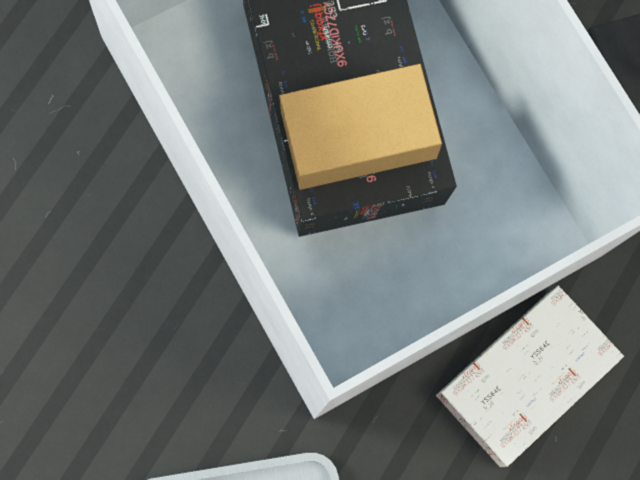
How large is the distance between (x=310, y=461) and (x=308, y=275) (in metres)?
0.16

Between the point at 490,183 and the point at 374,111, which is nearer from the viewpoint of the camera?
the point at 374,111

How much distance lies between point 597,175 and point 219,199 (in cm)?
33.1

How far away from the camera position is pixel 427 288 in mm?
1032

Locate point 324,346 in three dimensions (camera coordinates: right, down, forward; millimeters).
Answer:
(4, 93, 1016)

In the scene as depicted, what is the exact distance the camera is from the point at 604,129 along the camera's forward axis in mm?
898

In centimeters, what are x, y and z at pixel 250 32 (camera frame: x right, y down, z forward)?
(-6.4, -19.1, 106.5)

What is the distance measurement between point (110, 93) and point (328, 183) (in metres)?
0.23

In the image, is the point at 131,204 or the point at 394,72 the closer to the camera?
the point at 394,72

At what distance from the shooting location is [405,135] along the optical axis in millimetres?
938

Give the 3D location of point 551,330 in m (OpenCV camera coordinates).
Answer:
(0.200, 0.078, 1.002)

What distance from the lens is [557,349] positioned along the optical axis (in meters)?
1.00

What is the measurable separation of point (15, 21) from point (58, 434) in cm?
38.0

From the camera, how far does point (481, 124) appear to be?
3.500 ft

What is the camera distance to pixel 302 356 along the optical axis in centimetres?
81.6

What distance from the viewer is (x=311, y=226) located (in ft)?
3.29

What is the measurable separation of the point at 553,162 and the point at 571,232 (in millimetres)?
69

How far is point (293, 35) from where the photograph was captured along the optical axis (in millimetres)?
1004

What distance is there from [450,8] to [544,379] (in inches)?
13.83

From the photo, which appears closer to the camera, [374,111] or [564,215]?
[374,111]

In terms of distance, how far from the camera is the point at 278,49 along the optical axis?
1001mm
